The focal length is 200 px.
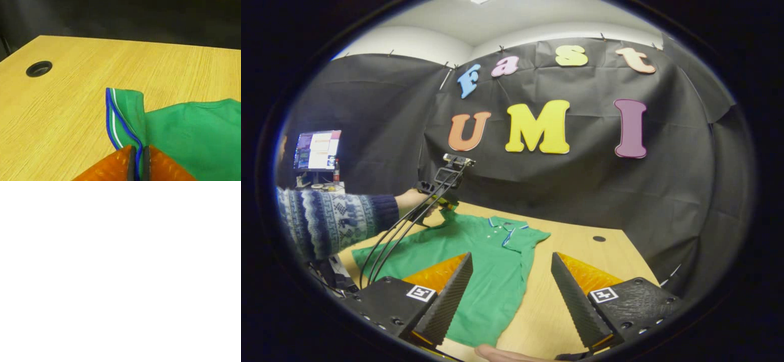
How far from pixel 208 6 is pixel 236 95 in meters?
0.186

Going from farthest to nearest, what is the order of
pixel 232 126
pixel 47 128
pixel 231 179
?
pixel 47 128
pixel 232 126
pixel 231 179

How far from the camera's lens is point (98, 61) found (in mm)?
326

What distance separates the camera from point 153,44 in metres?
0.338

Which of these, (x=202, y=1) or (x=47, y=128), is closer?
(x=47, y=128)

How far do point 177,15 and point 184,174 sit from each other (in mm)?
312

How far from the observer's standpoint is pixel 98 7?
380mm

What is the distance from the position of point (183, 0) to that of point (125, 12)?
0.124 meters

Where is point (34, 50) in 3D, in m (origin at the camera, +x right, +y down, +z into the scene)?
(-0.200, -0.097, 0.409)

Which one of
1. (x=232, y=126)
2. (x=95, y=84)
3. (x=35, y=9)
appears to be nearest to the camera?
(x=232, y=126)

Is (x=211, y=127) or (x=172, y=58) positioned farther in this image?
(x=172, y=58)

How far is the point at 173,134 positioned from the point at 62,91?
172 millimetres

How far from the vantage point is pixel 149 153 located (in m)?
0.129

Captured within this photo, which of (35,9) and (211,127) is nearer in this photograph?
(211,127)

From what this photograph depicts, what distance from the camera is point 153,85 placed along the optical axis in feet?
0.830

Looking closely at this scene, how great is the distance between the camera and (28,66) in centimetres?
35.7

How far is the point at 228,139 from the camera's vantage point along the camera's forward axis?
16.5cm

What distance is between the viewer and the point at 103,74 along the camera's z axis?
0.960 feet

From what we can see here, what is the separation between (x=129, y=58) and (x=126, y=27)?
4.69 inches

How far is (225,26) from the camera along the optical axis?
0.958 ft

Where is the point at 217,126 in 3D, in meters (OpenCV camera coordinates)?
(0.097, 0.045, 0.180)

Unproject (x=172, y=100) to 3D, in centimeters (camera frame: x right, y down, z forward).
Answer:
(6.1, 1.5, 22.5)

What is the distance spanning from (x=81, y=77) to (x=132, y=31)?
0.174 metres
